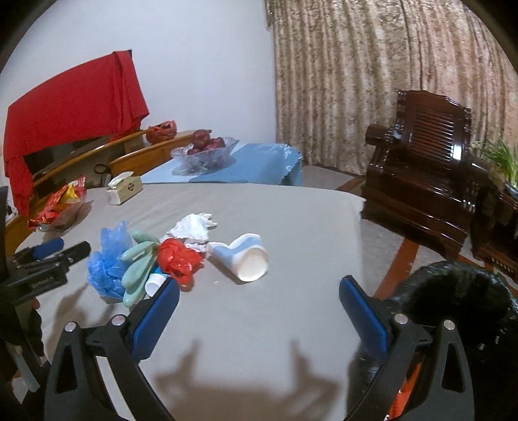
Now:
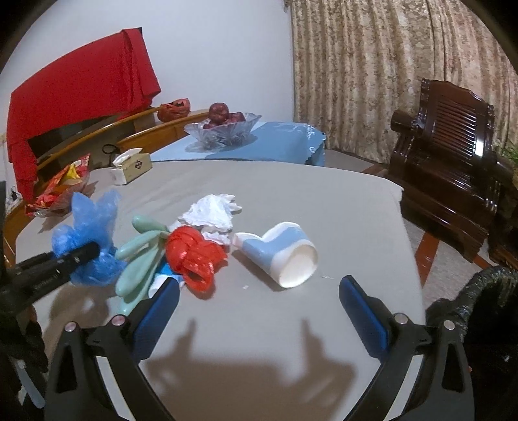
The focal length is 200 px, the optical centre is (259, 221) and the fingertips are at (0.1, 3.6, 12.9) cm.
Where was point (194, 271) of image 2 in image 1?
[177, 269]
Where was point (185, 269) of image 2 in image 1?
[171, 269]
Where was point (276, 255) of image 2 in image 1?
[234, 256]
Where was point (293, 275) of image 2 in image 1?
[250, 272]
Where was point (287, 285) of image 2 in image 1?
[245, 279]
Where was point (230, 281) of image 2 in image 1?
[205, 278]
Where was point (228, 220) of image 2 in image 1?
[205, 234]
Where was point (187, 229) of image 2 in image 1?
[173, 240]
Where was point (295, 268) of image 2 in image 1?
[250, 267]
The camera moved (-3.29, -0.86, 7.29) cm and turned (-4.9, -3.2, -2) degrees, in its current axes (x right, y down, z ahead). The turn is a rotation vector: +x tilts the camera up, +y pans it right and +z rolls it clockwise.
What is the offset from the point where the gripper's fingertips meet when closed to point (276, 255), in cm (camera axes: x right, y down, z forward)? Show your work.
Same point in image 1: (234, 256)
Lens distortion: small
Corrected for the turn = (234, 256) rotated by (4.9, 3.2, 2) degrees = (245, 238)
Shift in x = 245 - 276 = -31 px
Pixels from centre = 245 - 259 = -14 px
Depth = (focal length × move right - pixels from centre × move ahead) / shift = (200 × (-3.29) - (-14) × 7.29) / (-31) = (-658 - (-102.06)) / (-31) = -555.94 / (-31) = 17.9 cm
Right of the camera = (x - centre x) × depth / focal length = (276 - 259) × 17.9 / 200 = 1.5 cm
Down from the camera = (y - centre y) × depth / focal length = (255 - 221) × 17.9 / 200 = 3.0 cm
Offset = (right, down, depth) - fingertips = (1.5, 3.0, 17.9) - (0.1, 3.6, 12.9) = (1.4, -0.6, 5.0) cm
Between the fingers? no
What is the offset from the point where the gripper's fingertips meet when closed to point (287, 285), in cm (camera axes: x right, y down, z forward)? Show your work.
Same point in image 1: (245, 279)
Lens distortion: too large to triangulate
Estimated depth ≈ 18.9 cm
Right of the camera ≈ 2.8 cm
Down from the camera ≈ 6.3 cm
Offset = (right, down, depth) - fingertips = (2.8, 6.3, 18.9) - (0.1, 3.6, 12.9) = (2.7, 2.7, 6.0) cm
Between the fingers? no
